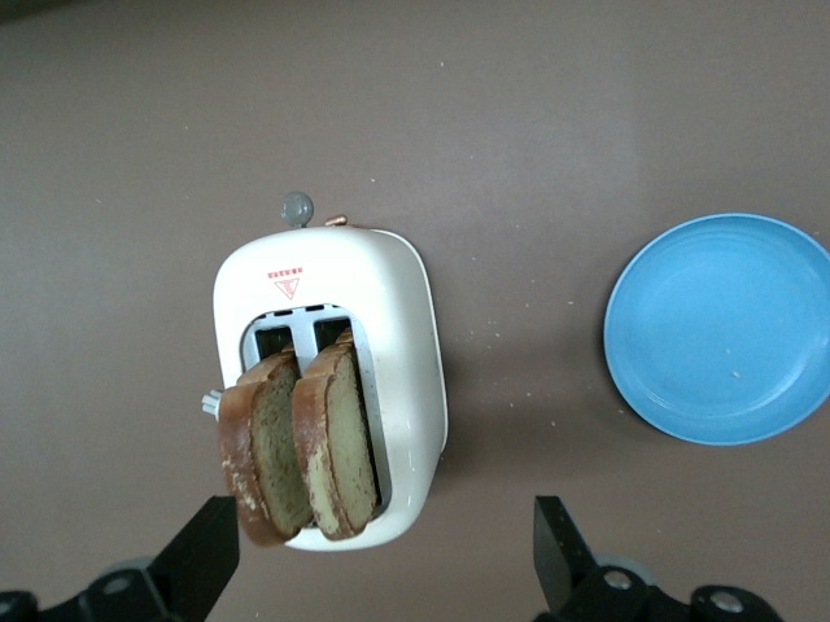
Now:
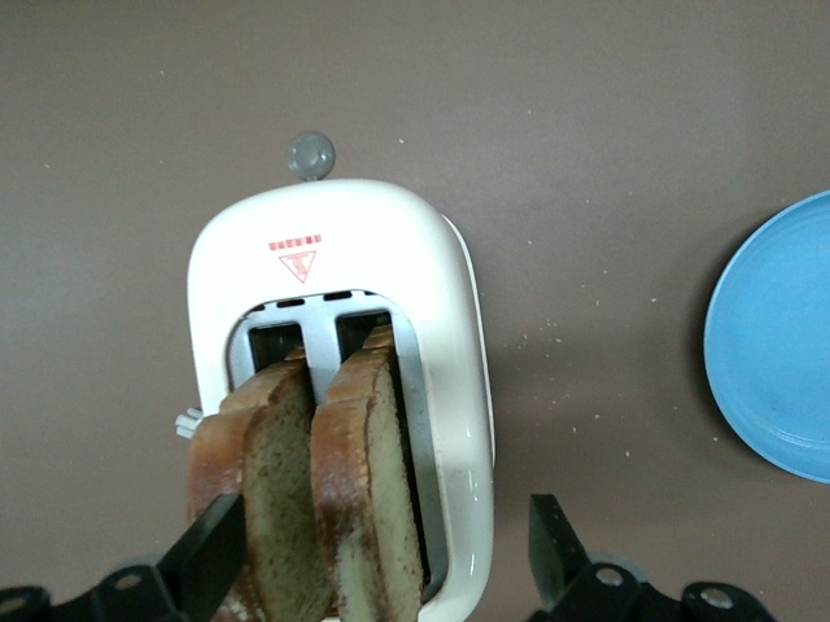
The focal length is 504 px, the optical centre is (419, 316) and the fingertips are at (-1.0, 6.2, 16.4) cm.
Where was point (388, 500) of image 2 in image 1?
[345, 442]
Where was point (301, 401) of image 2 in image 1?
[291, 379]
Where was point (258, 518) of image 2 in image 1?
[261, 450]
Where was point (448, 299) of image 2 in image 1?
[389, 311]
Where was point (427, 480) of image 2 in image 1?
[377, 433]
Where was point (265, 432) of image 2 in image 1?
[265, 397]
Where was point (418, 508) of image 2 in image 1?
[372, 454]
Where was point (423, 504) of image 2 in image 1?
[376, 452]
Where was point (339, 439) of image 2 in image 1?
[309, 399]
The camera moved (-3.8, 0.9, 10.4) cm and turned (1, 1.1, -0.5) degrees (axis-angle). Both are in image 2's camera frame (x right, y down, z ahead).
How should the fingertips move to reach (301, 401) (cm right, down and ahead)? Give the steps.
In image 1: (291, 379)
Lens distortion: small
With the camera's turn undone = (291, 379) rotated by (-1, -1.1, 0.5) degrees = (280, 387)
Parallax in x = 280 - 301 = -21 px
Pixels from centre = 280 - 419 = -139 px
Depth = (focal length * move right - pixels from centre * move ahead) / parallax = (504 * (-3.8) - (-139) * 10.4) / (-21) = (-1915.2 - (-1445.6)) / (-21) = -469.6 / (-21) = 22.4 cm
Right of the camera = (x - centre x) * depth / focal length = (301 - 419) * 22.4 / 504 = -5.2 cm
Down from the camera = (y - centre y) * depth / focal length = (401 - 316) * 22.4 / 504 = 3.8 cm
Offset = (right, down, depth) - fingertips = (-5.2, 3.8, 22.4) - (-1.0, 6.2, 16.4) = (-4.2, -2.4, 6.0) cm
Between the fingers? no
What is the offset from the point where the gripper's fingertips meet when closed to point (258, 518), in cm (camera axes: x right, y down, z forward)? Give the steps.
In image 1: (261, 450)
Lens distortion: small
With the camera's turn undone = (261, 450) rotated by (-1, -1.1, 0.5) degrees = (248, 459)
Parallax in y = 459 - 518 = -59 px
Pixels from centre = 459 - 316 = 143 px
Depth = (focal length * move down - pixels from centre * move ahead) / parallax = (504 * 0.9 - 143 * 10.4) / (-59) = (453.6 - 1487.2) / (-59) = -1033.6 / (-59) = 17.5 cm
Right of the camera = (x - centre x) * depth / focal length = (258 - 419) * 17.5 / 504 = -5.6 cm
Down from the camera = (y - centre y) * depth / focal length = (518 - 316) * 17.5 / 504 = 7.0 cm
Offset = (right, down, depth) - fingertips = (-5.6, 7.0, 17.5) - (-1.0, 6.2, 16.4) = (-4.6, 0.8, 1.1) cm
Between the fingers? maybe
